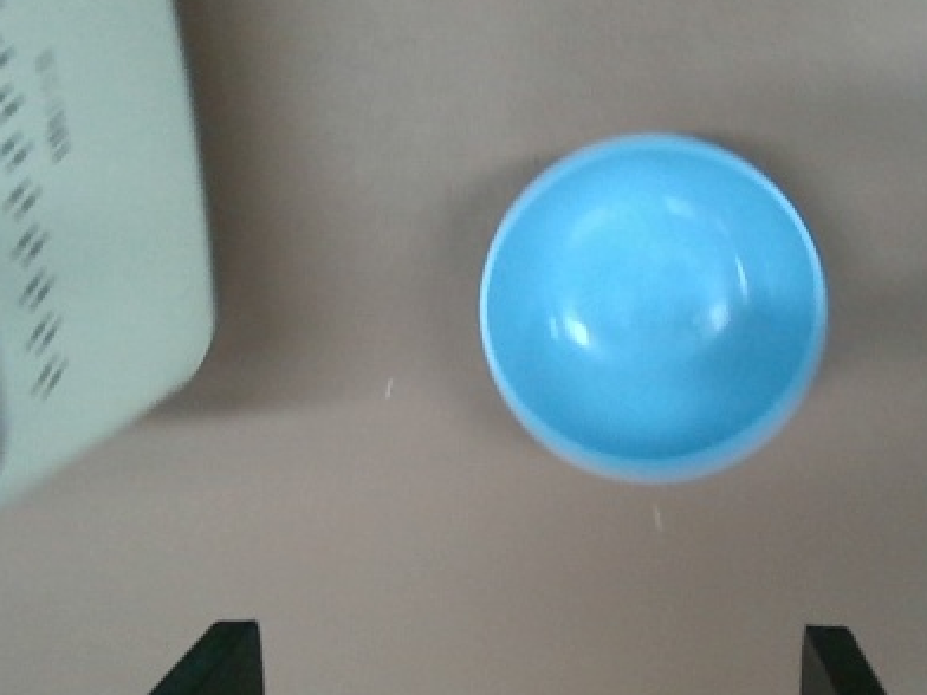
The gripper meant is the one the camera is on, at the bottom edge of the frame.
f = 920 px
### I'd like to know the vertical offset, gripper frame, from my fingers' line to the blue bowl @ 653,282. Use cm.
up 6.4

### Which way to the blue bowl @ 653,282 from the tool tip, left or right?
right

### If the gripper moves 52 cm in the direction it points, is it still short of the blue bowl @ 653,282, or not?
No.

